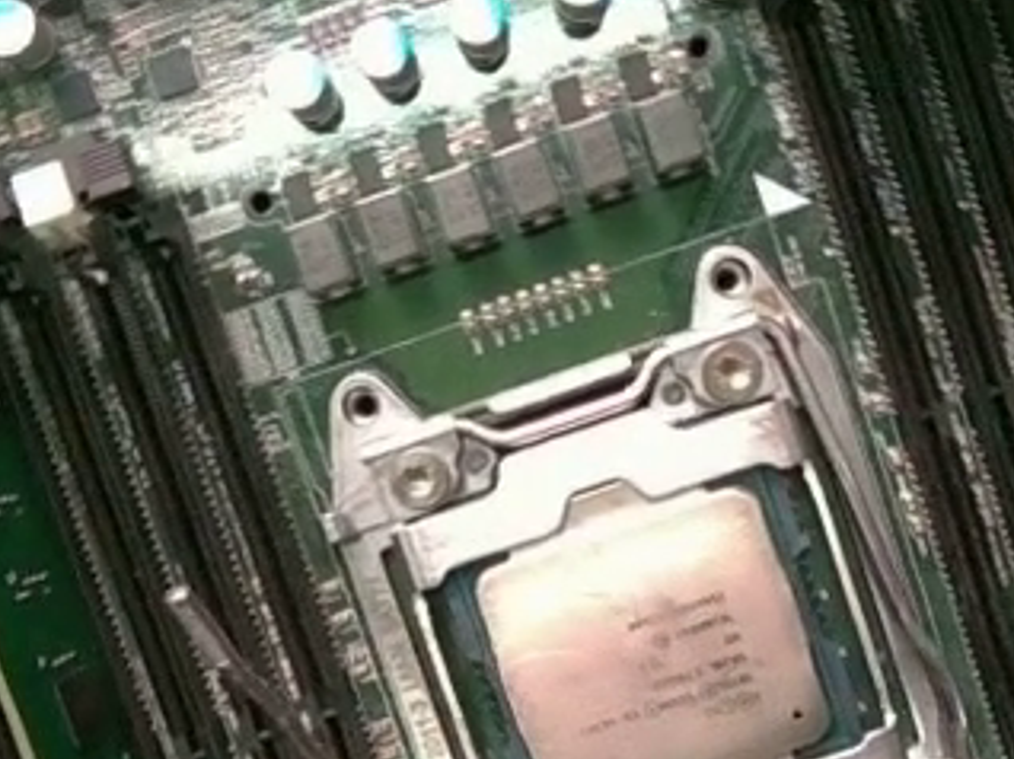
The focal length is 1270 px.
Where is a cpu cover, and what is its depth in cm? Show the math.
Location: (556, 425)
Opposite edges: (396, 708), (903, 556)
Size in pixels = √((903 - 396)² + (708 - 556)²) = 529 px
True size ≈ 7.6 cm
Depth = focal length · true size / size in pixels = 1270 · 7.6 / 529 = 18.2 cm
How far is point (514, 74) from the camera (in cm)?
17.9
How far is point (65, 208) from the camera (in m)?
0.16
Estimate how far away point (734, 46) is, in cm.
17.8
